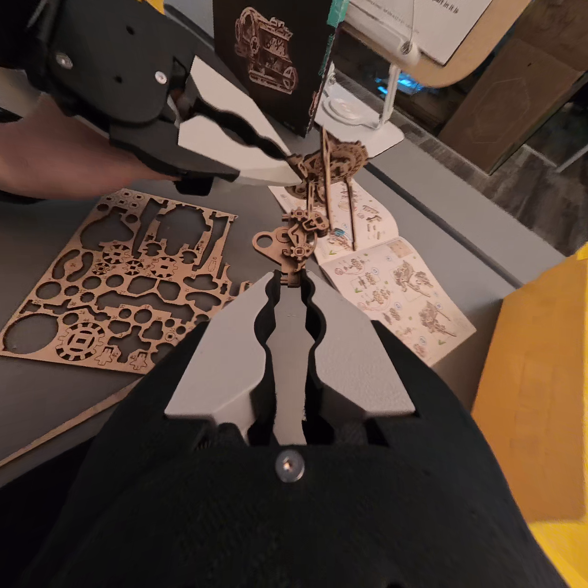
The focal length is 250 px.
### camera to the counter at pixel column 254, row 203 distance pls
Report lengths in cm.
The camera is 30.3 centimeters from the counter at pixel column 254, row 203.

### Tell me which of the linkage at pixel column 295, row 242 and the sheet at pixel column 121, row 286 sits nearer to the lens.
The nearer one is the linkage.

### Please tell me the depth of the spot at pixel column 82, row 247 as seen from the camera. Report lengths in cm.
Depth: 21.9 centimeters.

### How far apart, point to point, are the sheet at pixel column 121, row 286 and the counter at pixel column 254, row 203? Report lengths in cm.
approx 17.1 centimeters

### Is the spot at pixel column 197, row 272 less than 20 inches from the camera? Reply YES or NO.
YES

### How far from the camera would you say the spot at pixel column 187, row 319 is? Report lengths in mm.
Its depth is about 217 millimeters.

